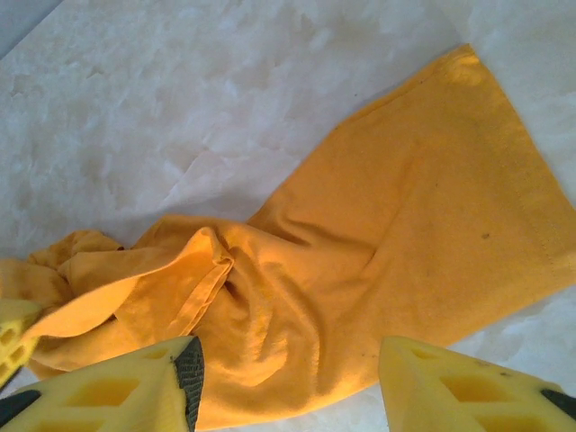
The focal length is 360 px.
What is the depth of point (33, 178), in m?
0.412
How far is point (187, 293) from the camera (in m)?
0.260
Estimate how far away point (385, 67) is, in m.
0.226
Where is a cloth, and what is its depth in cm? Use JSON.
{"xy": [425, 224], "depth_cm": 20.9}
